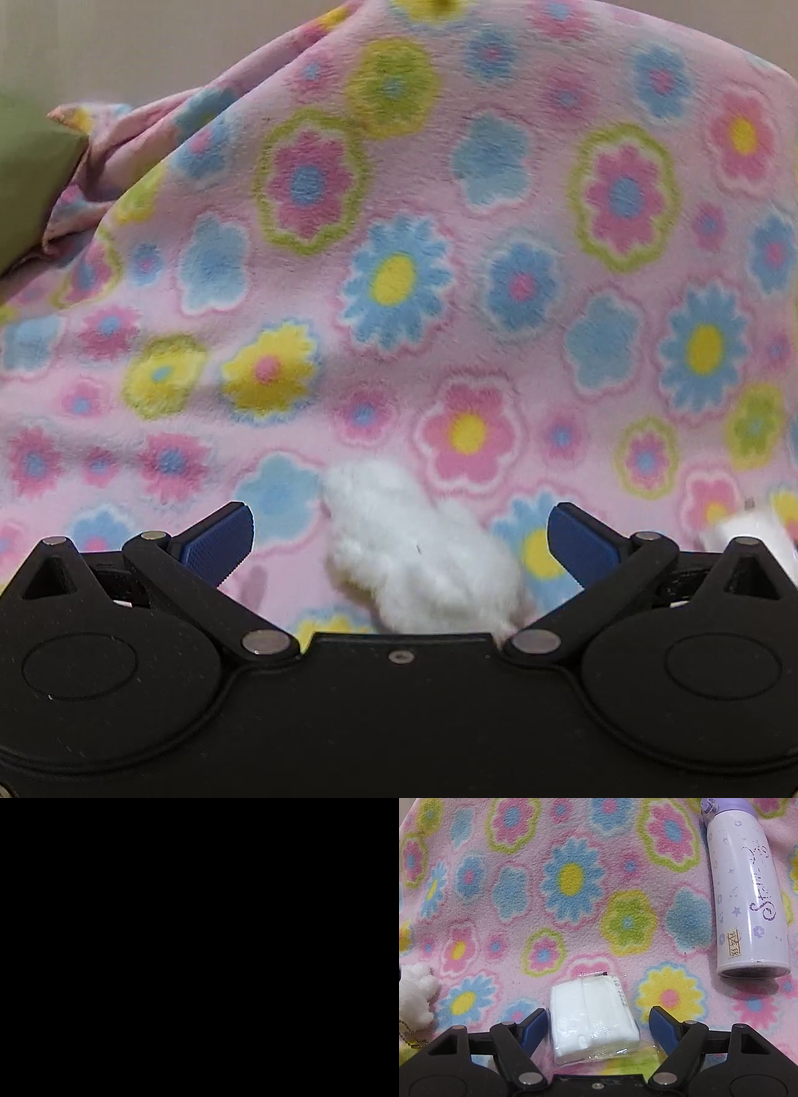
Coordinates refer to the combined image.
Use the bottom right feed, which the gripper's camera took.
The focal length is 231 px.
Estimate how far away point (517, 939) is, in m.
0.225
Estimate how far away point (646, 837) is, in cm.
18.2
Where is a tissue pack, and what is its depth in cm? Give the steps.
Pixel: (593, 1022)
Edges: (550, 1026), (630, 1009)
Size in the image = sqrt((630 - 550)^2 + (1026 - 1009)^2) = 82 px
Actual size: about 4.5 cm
Distance from the camera = focal length * actual size / size in the image = 231 * 4.5 / 82 = 12.7 cm
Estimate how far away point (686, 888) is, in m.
0.185
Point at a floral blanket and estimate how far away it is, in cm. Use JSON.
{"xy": [563, 877], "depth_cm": 20.6}
